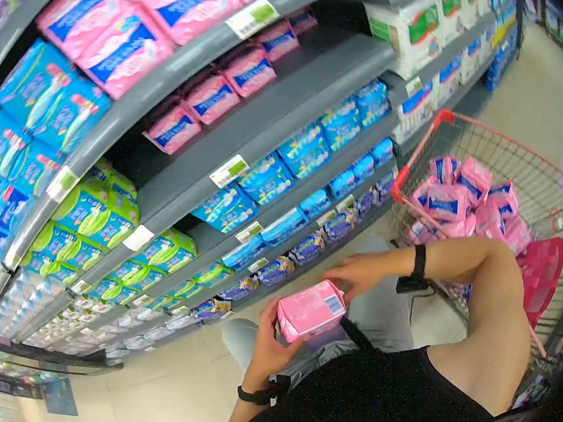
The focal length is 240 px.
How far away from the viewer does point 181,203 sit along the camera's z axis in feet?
1.67

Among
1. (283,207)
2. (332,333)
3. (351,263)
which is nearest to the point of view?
(351,263)

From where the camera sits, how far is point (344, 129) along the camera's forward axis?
0.66 metres

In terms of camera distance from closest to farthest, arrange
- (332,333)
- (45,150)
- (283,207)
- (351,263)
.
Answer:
(45,150) → (351,263) → (332,333) → (283,207)

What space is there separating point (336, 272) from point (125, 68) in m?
0.53

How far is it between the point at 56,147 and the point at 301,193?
66.0 cm

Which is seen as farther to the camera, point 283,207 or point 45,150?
point 283,207

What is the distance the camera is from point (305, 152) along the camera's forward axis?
0.63 meters

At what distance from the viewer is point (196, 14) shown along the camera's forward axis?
25.4 centimetres

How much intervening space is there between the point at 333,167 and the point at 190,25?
589 mm

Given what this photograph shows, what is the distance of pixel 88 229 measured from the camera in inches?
16.70

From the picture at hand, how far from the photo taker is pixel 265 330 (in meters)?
0.41

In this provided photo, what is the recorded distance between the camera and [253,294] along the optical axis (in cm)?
109.0

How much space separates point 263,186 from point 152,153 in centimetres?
31.9

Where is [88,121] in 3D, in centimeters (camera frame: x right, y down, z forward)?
(-30.3, -14.1, 27.9)

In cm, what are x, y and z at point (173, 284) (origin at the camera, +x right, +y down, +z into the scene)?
(-37.4, 27.2, 78.1)

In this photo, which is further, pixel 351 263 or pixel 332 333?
pixel 332 333

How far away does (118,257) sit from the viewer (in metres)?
0.54

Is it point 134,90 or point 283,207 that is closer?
point 134,90

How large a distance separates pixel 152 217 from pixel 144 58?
0.35 m

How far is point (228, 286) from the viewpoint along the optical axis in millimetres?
983

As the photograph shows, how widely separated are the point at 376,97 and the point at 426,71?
240mm

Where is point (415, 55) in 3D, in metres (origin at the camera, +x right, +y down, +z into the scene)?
(0.422, -0.427, 0.528)
